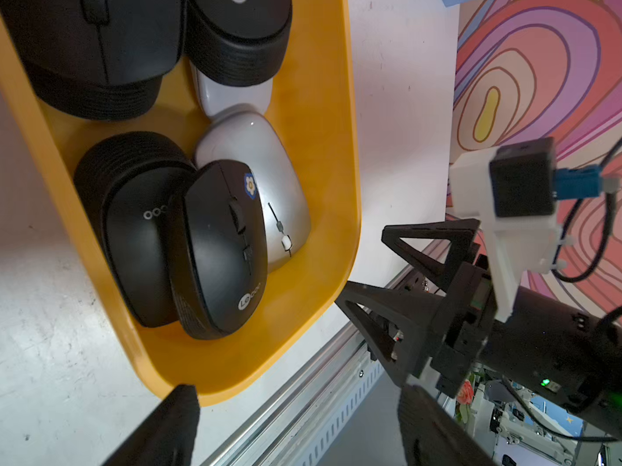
Q: Which way should I jog the tool to line it up with the storage box near <311, 110>, left or right? Tell me briefly.
A: Right, as far as I can tell.
Q: What's the move from fingertips to the black mouse near <217, 227>, per gripper axis? Reply in plain English.
A: Roughly 1 inch to the left, 1 inch up and 2 inches forward.
Q: Estimate how much forward motion is left before the fingertips come level with the storage box near <311, 110>. Answer in a sentence.
A: The storage box near <311, 110> is 6 inches ahead.
Q: Need the vertical delta between the gripper's pointing axis and the storage box near <311, 110> in tool coordinates. Tell me briefly.
A: Looks like 3 inches up.
